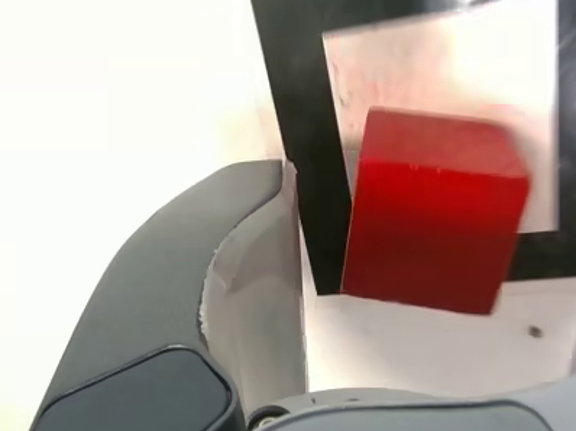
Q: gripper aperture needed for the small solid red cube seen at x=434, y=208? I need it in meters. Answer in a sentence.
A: That'd be about 0.040 m.
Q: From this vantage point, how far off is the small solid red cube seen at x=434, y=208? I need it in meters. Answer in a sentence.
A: It's 0.137 m away.
